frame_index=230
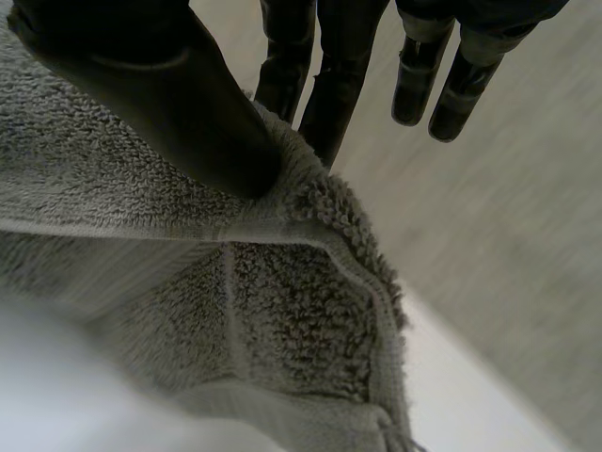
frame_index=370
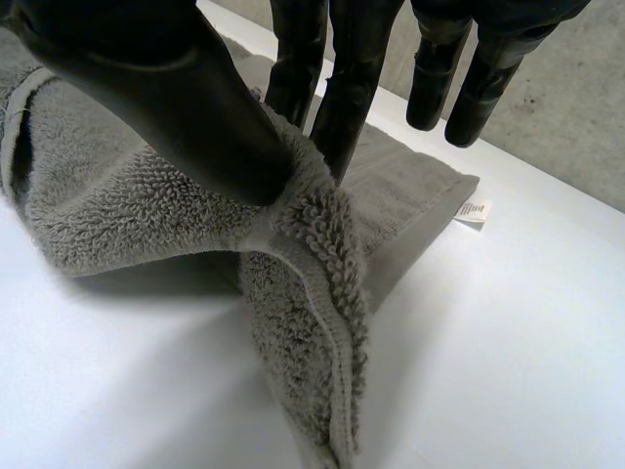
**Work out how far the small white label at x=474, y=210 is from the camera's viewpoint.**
Its depth is about 419 millimeters.

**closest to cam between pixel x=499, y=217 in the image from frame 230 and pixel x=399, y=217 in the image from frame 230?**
Looks like pixel x=499, y=217 in the image from frame 230.

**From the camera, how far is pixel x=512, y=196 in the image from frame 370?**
Roughly 469 millimeters from the viewpoint.

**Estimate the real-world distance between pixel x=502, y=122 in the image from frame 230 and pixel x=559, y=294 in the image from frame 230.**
About 236 millimeters.

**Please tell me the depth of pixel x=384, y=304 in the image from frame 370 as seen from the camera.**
About 297 millimeters from the camera.

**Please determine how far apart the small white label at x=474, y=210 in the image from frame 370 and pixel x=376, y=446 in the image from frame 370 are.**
Around 281 millimeters.

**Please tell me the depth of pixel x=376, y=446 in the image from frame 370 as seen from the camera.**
Somewhere near 227 millimeters.

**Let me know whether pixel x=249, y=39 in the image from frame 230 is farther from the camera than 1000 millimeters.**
Nope

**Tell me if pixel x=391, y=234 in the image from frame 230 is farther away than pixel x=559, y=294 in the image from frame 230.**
Yep

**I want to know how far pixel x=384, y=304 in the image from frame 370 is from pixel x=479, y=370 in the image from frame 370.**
Approximately 82 millimeters.

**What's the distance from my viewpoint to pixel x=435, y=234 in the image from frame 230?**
I'd say 555 millimeters.

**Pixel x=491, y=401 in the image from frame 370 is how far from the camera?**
It's 263 millimeters away.

